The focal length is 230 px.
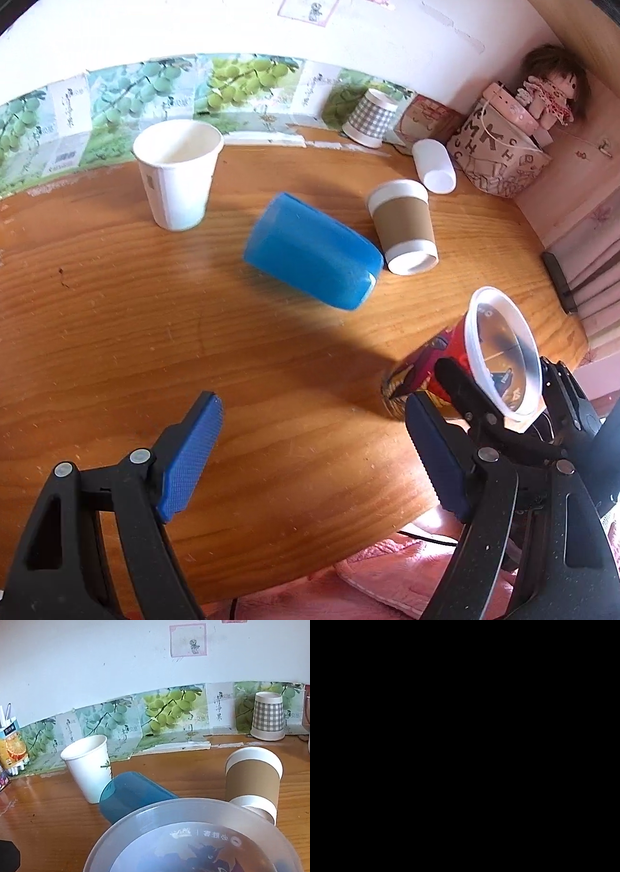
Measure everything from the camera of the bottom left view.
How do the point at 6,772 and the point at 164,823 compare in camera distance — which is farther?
the point at 6,772

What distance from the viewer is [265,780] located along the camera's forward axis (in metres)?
0.210

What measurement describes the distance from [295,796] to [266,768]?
7.9 cm

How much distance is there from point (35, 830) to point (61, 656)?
378 millimetres

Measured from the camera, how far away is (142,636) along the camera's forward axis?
442 millimetres

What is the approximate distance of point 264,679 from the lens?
1.405ft

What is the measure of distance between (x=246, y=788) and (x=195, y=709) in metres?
0.306

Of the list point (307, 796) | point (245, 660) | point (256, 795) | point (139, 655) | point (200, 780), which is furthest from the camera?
point (139, 655)

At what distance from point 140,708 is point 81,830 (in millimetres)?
301

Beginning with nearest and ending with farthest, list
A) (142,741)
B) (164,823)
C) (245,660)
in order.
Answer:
(164,823) → (245,660) → (142,741)

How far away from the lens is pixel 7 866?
0.298 ft

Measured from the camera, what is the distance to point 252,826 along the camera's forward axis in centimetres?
9.2

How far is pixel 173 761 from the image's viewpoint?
0.398m

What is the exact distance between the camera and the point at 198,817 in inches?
4.14

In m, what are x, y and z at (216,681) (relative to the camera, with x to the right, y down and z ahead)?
(0.121, -0.136, 0.454)

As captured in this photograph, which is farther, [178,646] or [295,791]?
[178,646]

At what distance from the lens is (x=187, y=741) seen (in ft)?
1.476

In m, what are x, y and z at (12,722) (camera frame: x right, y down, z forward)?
(-0.363, -0.082, 0.510)

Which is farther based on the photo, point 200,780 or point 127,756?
point 127,756

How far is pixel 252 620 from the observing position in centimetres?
38.5

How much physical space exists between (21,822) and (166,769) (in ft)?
0.880

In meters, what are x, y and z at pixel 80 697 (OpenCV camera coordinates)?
(-0.176, -0.121, 0.520)

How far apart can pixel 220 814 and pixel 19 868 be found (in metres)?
0.287
